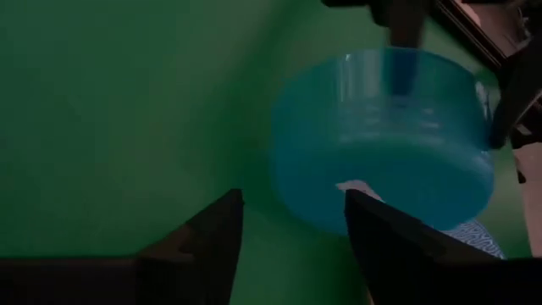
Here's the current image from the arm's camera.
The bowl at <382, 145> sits 11.0 cm from the camera.
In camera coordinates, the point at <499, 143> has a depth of 11.7 cm.
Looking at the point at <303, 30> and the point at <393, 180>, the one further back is the point at <303, 30>.
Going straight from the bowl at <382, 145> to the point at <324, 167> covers 2.6 cm.
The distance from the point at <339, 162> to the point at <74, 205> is 12.4 cm.
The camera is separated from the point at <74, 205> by 12.8 cm.
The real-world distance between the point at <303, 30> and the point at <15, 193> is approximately 24.0 cm.
